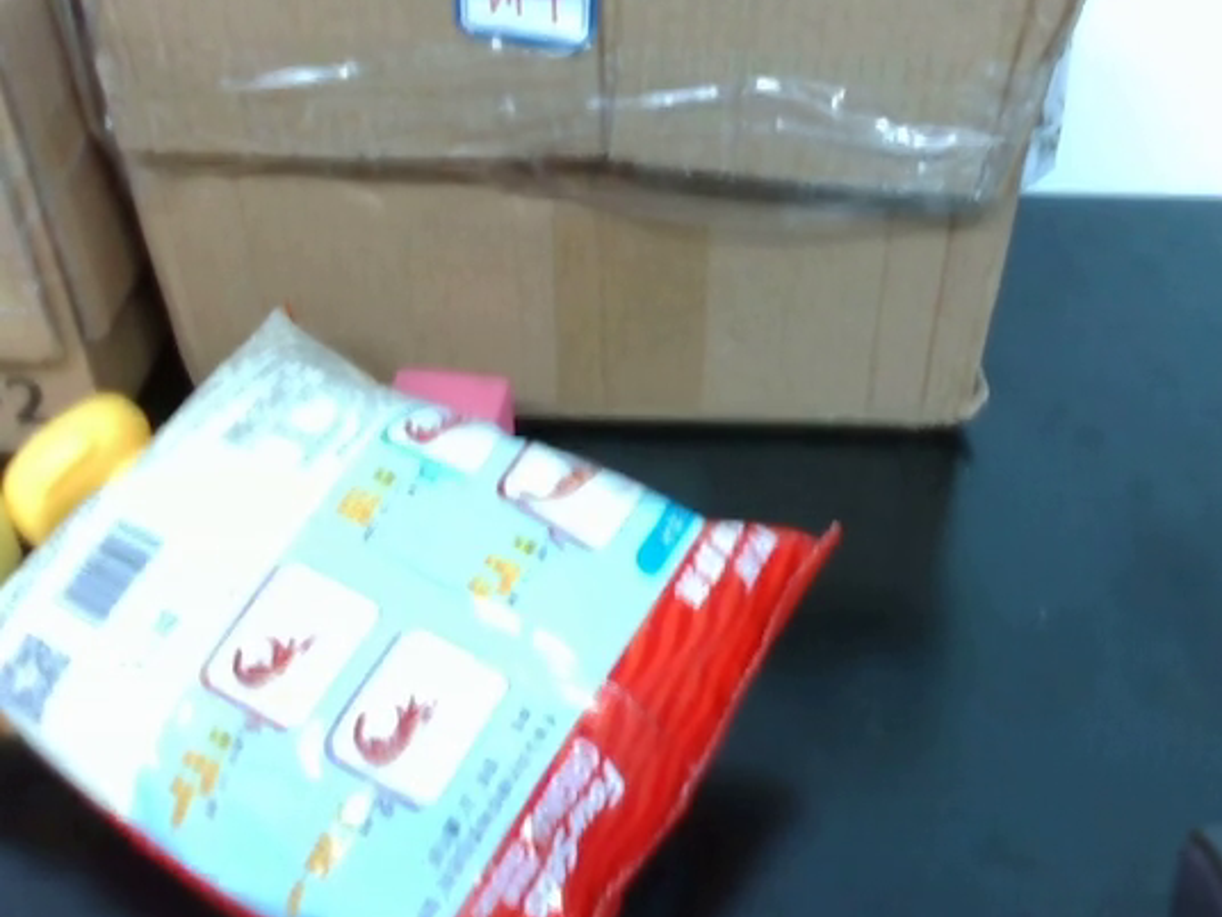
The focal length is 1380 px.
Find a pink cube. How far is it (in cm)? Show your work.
Position in the image: (473, 395)
Endpoints: (410, 369), (511, 407)
Size in the image = √((511 - 410)² + (407 - 369)²) = 108 px
Physical size ≈ 3.7 cm
Depth = focal length × physical size / size in the image = 1380 × 3.7 / 108 = 47.3 cm
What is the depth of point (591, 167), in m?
0.44
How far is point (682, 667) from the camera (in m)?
0.33
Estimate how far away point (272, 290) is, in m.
0.48
